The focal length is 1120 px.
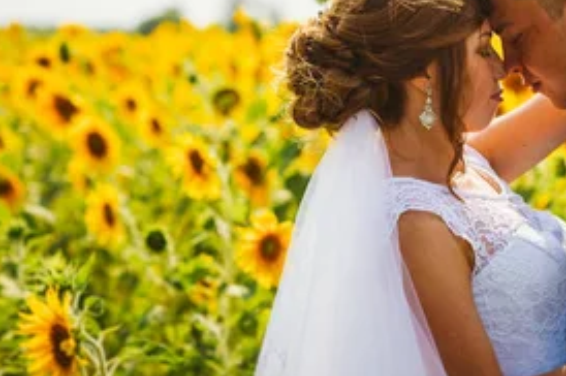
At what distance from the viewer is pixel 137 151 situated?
5532 millimetres

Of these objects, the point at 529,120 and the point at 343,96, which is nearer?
the point at 343,96

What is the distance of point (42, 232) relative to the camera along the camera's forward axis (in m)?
4.39

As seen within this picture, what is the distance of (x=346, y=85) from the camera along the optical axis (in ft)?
8.73

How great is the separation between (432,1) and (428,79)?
0.20 metres

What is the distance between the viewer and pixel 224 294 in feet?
11.4

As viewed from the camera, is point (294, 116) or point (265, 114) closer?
point (294, 116)

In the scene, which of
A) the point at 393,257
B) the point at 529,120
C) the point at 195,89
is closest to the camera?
the point at 393,257

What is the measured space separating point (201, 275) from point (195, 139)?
1.00m

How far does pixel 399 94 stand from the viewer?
2.68 meters

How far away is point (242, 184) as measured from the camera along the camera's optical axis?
14.4 ft

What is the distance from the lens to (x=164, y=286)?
4.01 m

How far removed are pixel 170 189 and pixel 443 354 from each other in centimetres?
261

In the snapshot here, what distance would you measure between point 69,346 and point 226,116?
260cm

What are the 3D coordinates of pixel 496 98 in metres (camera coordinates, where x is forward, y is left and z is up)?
(2.72, -0.52, 0.22)

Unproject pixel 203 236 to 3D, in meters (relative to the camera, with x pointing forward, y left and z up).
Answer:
(3.70, 0.26, -0.16)

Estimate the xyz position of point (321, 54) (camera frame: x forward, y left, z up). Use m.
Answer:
(2.69, -0.09, 0.32)

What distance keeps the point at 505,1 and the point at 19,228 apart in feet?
5.62

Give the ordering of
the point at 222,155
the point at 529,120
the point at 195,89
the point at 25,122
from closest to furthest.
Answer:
the point at 529,120 < the point at 222,155 < the point at 195,89 < the point at 25,122

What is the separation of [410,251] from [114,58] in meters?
4.97

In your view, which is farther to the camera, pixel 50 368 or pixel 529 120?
pixel 529 120

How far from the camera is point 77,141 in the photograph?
5.03 metres

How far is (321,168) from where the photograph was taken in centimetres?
274
